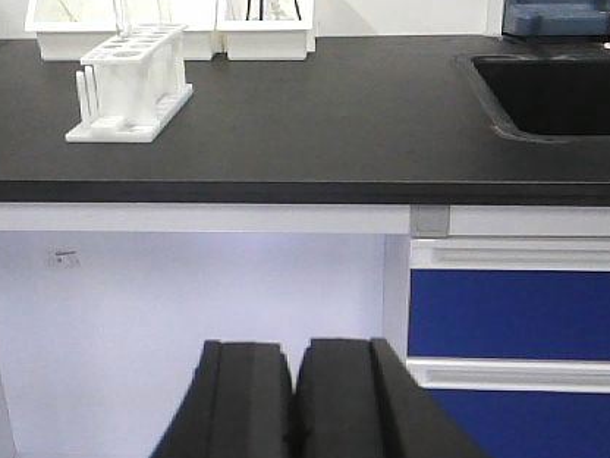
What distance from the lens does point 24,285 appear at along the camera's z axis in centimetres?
121.8

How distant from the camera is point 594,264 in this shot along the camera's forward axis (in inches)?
28.48

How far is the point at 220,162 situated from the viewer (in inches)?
29.44

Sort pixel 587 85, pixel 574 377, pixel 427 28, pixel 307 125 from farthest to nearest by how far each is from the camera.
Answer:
pixel 427 28
pixel 587 85
pixel 307 125
pixel 574 377

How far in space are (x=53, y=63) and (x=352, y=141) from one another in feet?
2.077

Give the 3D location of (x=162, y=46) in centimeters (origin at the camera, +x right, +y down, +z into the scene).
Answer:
(-16.9, -21.6, 84.7)

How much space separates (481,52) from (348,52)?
0.219m

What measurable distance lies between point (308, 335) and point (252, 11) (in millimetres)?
567

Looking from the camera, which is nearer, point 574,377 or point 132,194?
point 132,194

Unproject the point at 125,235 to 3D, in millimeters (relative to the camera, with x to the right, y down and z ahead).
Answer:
(-293, 11, 1181)

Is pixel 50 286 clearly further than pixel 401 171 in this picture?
Yes

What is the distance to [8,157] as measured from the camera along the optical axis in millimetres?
769

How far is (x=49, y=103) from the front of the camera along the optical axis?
962mm

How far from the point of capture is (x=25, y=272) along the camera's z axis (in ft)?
3.966

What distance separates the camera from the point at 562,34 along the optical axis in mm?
1227

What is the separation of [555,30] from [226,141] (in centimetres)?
70.0

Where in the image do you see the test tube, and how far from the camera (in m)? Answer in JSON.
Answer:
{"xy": [116, 0], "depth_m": 1.177}

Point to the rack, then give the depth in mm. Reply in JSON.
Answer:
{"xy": [131, 84], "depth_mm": 813}

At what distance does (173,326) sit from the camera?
4.074 feet
